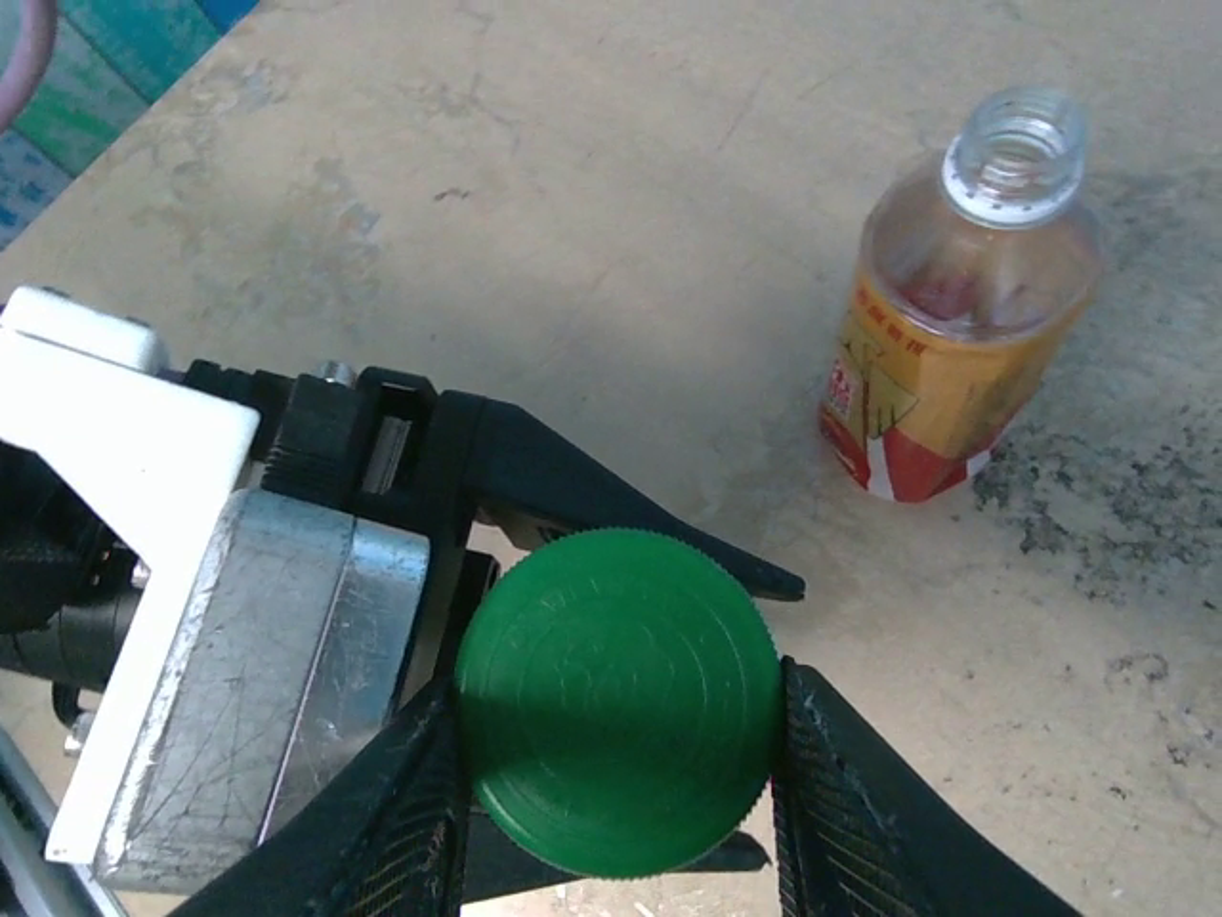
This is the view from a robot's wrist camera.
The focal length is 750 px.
**Camera distance of the amber bottle?
A. 20.3 centimetres
B. 33.9 centimetres
C. 56.7 centimetres
D. 94.7 centimetres**
A. 20.3 centimetres

**Determine the physical width of the amber bottle.
A. 9.7 centimetres
B. 2.9 centimetres
C. 4.4 centimetres
D. 6.5 centimetres**
D. 6.5 centimetres

**Estimate how far from the lens the green cap is.
A. 0.9 centimetres
B. 4.0 centimetres
C. 8.5 centimetres
D. 1.9 centimetres**
C. 8.5 centimetres

